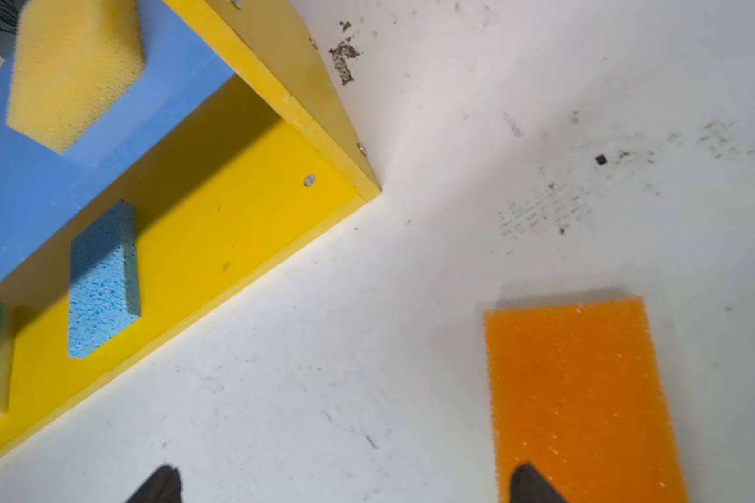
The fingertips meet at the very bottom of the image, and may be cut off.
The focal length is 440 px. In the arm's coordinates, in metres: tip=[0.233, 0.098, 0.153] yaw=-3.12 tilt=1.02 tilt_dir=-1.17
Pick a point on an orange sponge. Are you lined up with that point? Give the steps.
Orange sponge: at (576, 393)
Going straight down, the gripper lands at: (503, 478)
Error right in the image ≈ 0.039 m
Error up in the image ≈ 0.031 m
Image right, in the arm's axes = (cos(yaw), sin(yaw)) = (cos(-3.12), sin(-3.12)) = (-1.000, -0.022)
Image up, in the arm's axes = (-sin(yaw), cos(yaw)) = (0.022, -1.000)
Move = error right · image right + error up · image up = 0.039 · (-1.000, -0.022) + 0.031 · (0.022, -1.000) = (-0.038, -0.032) m
New position = tip + move = (0.233, 0.098) + (-0.038, -0.032) = (0.195, 0.066) m
Length of the move = √((-0.038)² + (-0.032)²) = 0.050 m
Lined up (within 0.02 m)? 0.050 ≥ 0.02, so no
